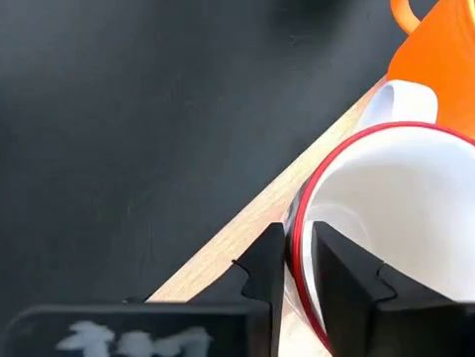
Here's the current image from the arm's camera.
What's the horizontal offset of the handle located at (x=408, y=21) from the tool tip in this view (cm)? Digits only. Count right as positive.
+8.6
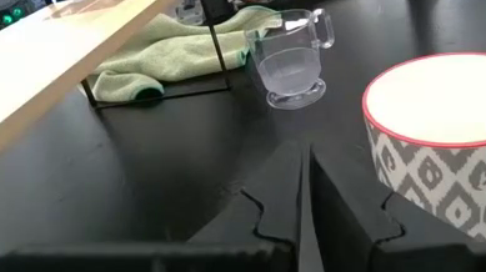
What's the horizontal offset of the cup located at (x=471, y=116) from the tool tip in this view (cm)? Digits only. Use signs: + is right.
+7.7
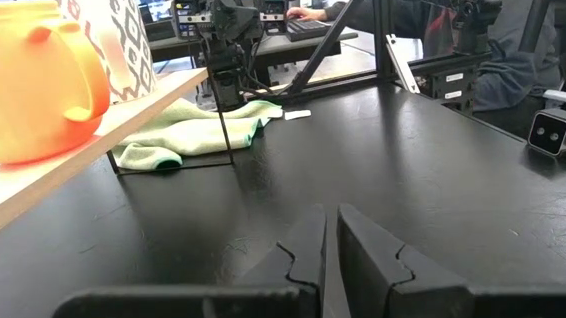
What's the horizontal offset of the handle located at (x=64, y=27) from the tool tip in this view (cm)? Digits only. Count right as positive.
-14.5
